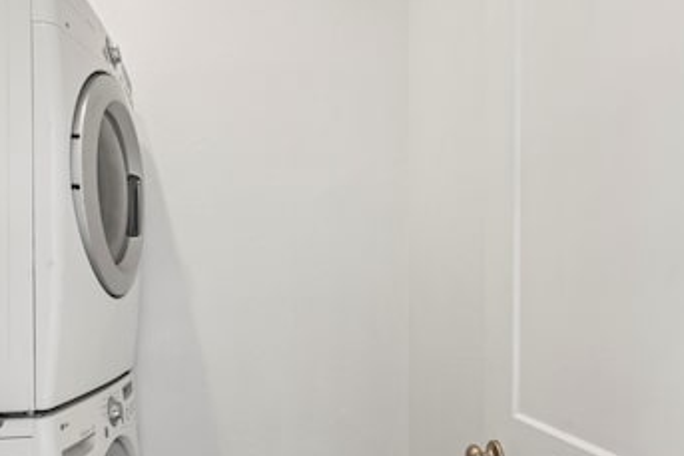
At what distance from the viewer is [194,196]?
1.86 meters

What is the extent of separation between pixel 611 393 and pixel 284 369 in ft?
4.26

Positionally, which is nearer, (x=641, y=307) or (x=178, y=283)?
(x=641, y=307)

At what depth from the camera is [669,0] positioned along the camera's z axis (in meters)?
0.68

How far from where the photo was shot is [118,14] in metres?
1.88

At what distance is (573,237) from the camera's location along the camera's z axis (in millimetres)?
827

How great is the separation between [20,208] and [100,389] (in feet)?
1.60

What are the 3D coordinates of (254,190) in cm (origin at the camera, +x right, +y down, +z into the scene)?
(-31, -12, 190)

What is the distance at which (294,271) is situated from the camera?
1.90 meters

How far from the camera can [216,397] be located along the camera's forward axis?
1800mm

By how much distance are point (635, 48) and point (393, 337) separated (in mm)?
1377

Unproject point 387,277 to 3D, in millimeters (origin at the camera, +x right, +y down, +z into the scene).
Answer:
(162, 189, 1967)

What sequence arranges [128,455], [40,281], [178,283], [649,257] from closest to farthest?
1. [649,257]
2. [40,281]
3. [128,455]
4. [178,283]

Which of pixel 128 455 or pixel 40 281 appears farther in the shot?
pixel 128 455

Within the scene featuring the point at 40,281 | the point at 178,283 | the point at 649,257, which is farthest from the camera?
the point at 178,283

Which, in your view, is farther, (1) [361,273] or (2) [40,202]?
(1) [361,273]

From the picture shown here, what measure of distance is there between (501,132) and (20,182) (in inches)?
36.3

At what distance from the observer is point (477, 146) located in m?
1.45

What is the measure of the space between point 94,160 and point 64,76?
18 cm

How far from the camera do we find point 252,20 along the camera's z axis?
1958mm

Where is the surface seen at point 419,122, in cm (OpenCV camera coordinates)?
(26, -34, 191)

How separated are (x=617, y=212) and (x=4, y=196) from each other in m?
1.07

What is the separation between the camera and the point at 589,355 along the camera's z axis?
774 millimetres
